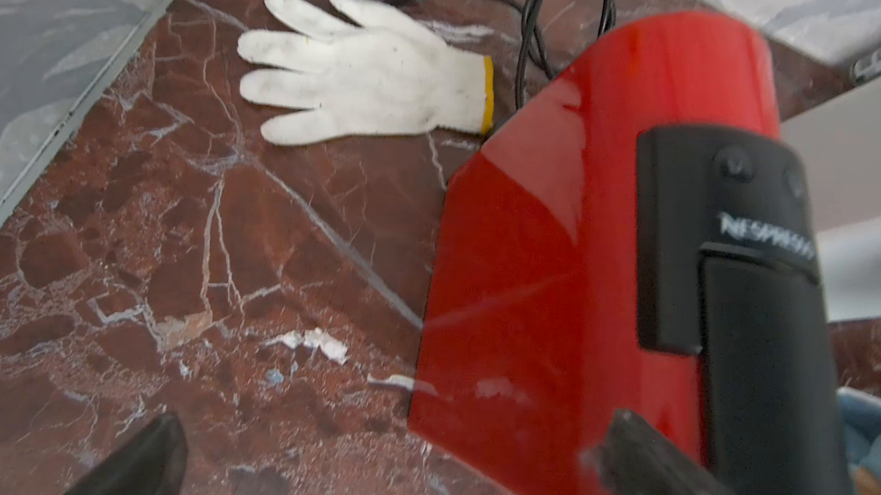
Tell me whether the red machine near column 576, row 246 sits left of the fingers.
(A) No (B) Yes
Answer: (A) No
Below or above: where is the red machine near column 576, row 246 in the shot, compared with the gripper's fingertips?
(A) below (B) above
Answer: (B) above
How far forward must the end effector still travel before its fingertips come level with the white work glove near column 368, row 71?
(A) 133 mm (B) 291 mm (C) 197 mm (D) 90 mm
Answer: (B) 291 mm
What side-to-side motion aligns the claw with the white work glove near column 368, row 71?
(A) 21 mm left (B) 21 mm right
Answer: (A) 21 mm left
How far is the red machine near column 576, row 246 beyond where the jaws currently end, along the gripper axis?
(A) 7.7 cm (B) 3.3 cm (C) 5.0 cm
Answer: (A) 7.7 cm
